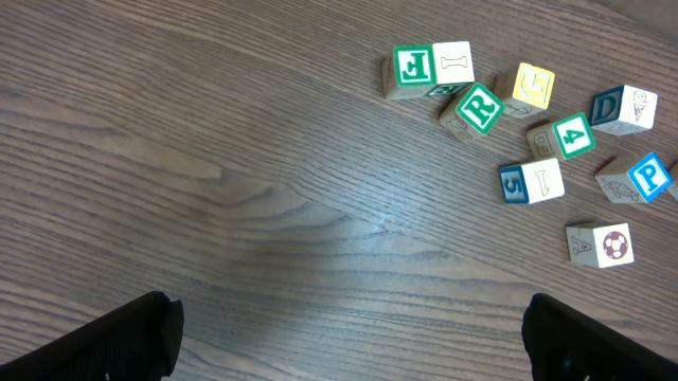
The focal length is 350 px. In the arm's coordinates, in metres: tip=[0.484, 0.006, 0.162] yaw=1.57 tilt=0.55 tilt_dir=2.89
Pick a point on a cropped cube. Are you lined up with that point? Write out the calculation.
Cropped cube: pixel (622, 106)
Where the gripper would land: (305, 252)
Offset right in the image ~ 0.244 m
Offset up in the image ~ 0.115 m
Image right, in the arm's axes = (cos(yaw), sin(yaw)) = (cos(1.57), sin(1.57)) = (0.001, 1.000)
Image up, in the arm's axes = (-sin(yaw), cos(yaw)) = (-1.000, 0.001)
Move = offset right * image right + offset up * image up = 0.244 * (0.001, 1.000) + 0.115 * (-1.000, 0.001) = (-0.115, 0.244) m
Goal = tip + move = (0.484, 0.006) + (-0.115, 0.244) = (0.369, 0.250) m
Distance to move = sqrt((-0.115)**2 + 0.244**2) = 0.270 m
Lined up (within 0.02 m)? 0.270 >= 0.02, so no
